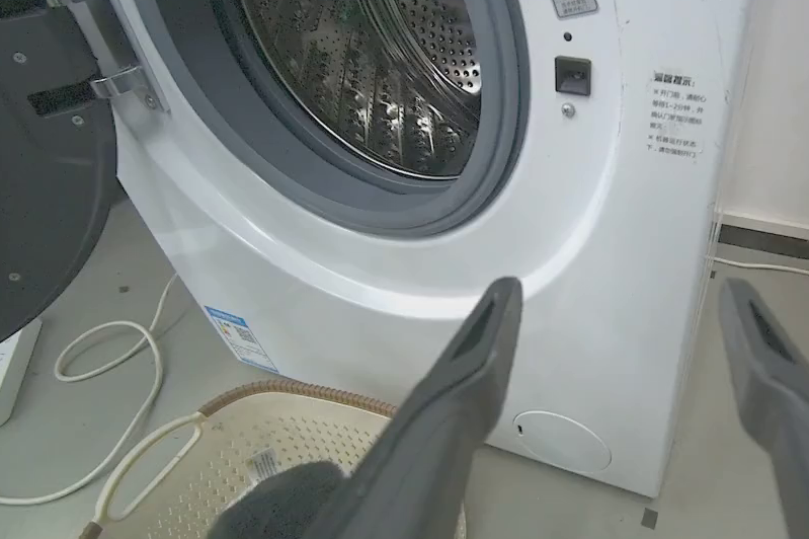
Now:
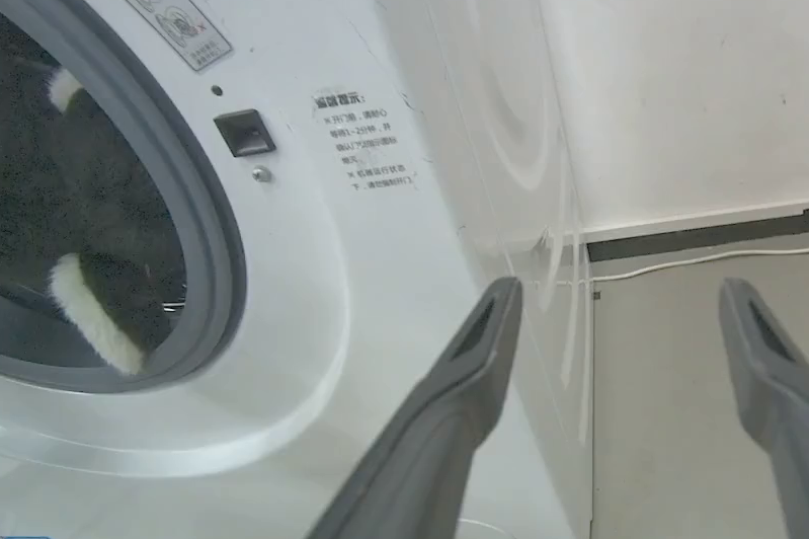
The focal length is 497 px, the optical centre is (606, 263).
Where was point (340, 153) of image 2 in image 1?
[652, 118]
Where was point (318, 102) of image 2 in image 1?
[656, 76]
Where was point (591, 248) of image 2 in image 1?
[723, 230]
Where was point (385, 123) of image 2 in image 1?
[700, 107]
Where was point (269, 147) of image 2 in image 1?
[585, 92]
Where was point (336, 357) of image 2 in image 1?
[551, 265]
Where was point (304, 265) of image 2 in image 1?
[561, 187]
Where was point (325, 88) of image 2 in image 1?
[668, 67]
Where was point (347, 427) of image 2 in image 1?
[532, 320]
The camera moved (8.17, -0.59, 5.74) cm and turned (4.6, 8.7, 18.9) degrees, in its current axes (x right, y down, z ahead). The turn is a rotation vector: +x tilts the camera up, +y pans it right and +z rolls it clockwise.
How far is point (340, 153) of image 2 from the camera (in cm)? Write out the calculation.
In image 1: (652, 118)
Lens distortion: small
Without the rotation = (652, 118) rotated by (-4.6, -8.7, -18.9) degrees = (535, 165)
Disparity in x = 535 − 340 = 195 px
Pixels from centre = 535 − 606 = -71 px
Depth = (focal length × move right − pixels from centre × move ahead) / disparity = (497 × 8.17 − (-71) × 5.74) / 195 = (4060.49 − (-407.54)) / 195 = 4468.03 / 195 = 22.9 cm
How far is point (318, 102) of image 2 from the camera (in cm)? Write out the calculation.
In image 1: (656, 76)
Lens distortion: small
Without the rotation = (656, 76) rotated by (-4.6, -8.7, -18.9) degrees = (526, 125)
Disparity in x = 526 − 318 = 208 px
Pixels from centre = 526 − 606 = -80 px
Depth = (focal length × move right − pixels from centre × move ahead) / disparity = (497 × 8.17 − (-80) × 5.74) / 208 = (4060.49 − (-459.2)) / 208 = 4519.69 / 208 = 21.7 cm
